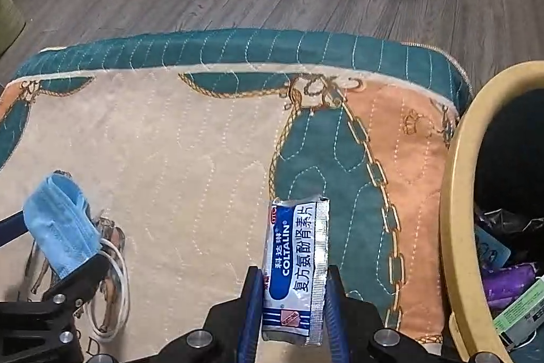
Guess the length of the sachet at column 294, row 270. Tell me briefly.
5.3 centimetres.
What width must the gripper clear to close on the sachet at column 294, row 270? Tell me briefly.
About 2.4 centimetres.
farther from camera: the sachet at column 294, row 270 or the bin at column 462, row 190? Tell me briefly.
The farther one is the bin.
